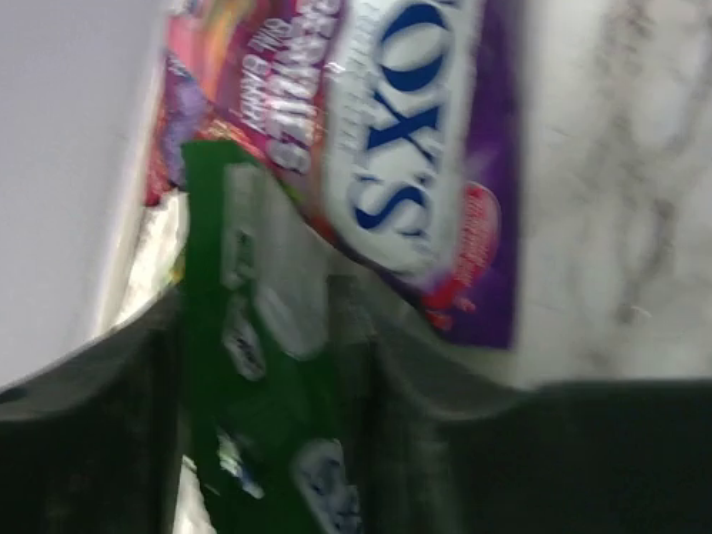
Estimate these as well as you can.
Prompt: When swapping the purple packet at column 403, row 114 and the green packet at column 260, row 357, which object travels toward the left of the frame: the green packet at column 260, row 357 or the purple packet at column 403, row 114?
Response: the purple packet

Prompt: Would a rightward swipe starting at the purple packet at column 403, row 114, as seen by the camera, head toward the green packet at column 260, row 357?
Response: no

